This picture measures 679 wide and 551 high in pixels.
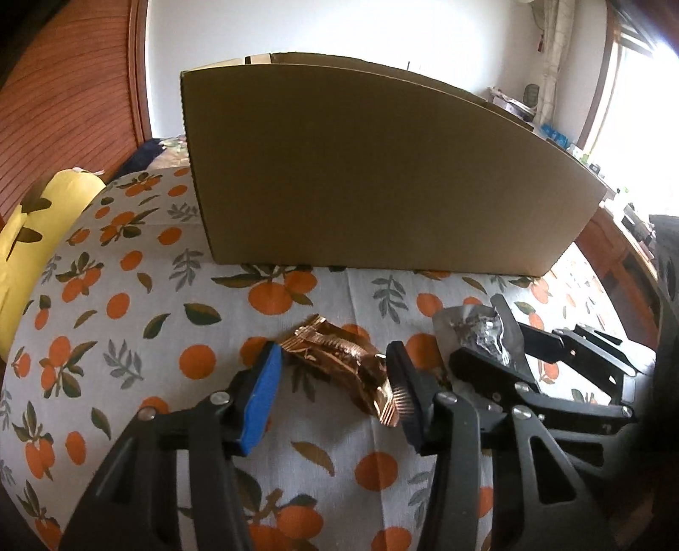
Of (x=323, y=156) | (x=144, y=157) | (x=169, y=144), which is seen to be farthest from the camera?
(x=169, y=144)

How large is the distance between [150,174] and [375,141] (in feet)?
0.924

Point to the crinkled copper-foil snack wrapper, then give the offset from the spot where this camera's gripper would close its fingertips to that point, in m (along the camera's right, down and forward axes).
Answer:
[339,360], offset (0.001, 0.002, -0.014)

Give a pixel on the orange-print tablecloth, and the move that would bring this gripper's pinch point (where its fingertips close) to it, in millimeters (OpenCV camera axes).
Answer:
[127,305], offset (-138, -18, -2)

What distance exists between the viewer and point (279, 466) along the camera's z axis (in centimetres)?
9.4

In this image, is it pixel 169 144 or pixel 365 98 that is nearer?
pixel 365 98

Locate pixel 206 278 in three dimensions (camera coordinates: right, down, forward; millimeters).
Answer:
(-85, -1, 154)

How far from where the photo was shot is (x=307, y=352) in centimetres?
12.4

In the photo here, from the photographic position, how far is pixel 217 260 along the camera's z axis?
0.523 feet

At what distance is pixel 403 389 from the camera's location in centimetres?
9.0

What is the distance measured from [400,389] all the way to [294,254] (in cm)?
10.4

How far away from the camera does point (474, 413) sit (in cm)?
6.6

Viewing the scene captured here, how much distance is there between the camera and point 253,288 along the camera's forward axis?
0.155m

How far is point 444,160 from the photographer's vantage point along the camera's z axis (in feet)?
0.368

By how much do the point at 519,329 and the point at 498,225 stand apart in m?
0.071

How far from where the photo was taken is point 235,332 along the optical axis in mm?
135

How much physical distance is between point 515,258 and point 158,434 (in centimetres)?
25.0

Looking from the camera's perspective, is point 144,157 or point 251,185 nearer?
point 251,185

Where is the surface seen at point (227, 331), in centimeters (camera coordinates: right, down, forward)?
(-6.2, 2.9, 13.4)
